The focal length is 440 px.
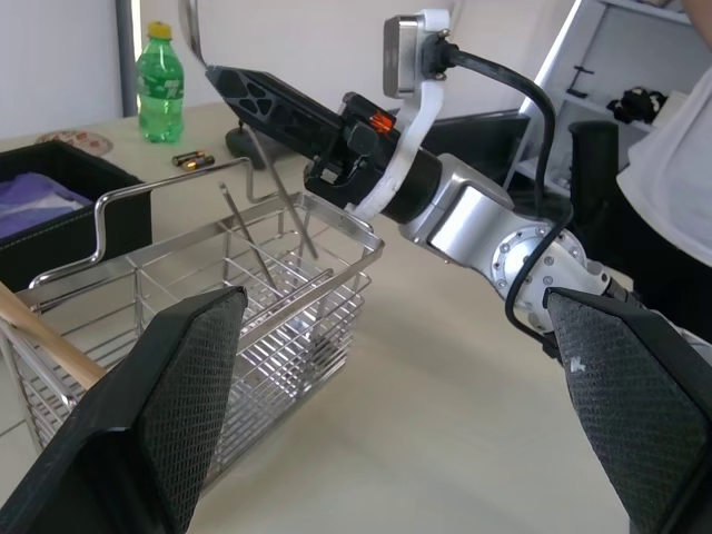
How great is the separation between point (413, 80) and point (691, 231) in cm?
74.6

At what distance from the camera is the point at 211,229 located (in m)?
0.27

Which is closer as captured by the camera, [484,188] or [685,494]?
[685,494]

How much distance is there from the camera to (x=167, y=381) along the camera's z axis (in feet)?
0.21

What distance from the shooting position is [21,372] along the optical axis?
0.648ft

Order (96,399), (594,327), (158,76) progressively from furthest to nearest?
(158,76) → (594,327) → (96,399)

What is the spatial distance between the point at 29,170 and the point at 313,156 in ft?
1.10

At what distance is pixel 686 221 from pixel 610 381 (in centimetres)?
85.7

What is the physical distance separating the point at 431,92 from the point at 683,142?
0.76 m

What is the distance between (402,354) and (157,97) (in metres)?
0.49

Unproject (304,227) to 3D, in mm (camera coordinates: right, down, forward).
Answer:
(-41, -31, 343)

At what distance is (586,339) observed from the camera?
86 mm

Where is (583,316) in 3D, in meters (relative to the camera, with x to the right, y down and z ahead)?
(0.045, 0.010, 0.088)

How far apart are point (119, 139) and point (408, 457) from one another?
0.58m

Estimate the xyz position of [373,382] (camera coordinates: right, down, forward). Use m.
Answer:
(0.014, 0.099, 0.385)

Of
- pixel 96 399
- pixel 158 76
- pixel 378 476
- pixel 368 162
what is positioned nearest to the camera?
pixel 96 399

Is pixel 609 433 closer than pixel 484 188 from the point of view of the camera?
Yes

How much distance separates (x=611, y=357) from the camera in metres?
0.08

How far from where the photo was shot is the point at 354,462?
1.050 feet

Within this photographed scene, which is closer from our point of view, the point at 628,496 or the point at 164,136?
the point at 628,496

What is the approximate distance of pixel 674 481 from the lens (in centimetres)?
6.2

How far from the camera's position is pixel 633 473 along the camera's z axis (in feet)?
0.23

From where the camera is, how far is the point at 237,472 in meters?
0.29
